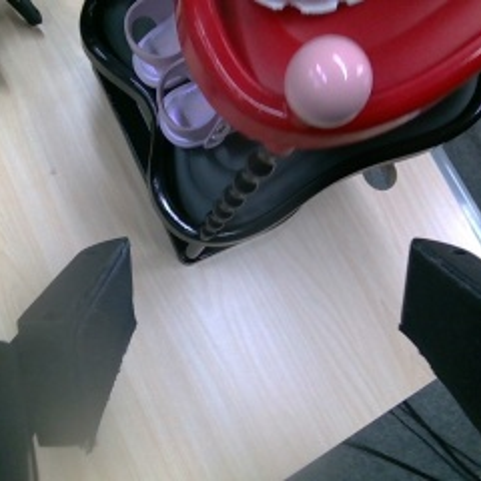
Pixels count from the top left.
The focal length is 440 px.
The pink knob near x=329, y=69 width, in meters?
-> 0.030 meters
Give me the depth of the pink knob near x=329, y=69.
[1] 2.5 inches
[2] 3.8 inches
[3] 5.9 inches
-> [3] 5.9 inches
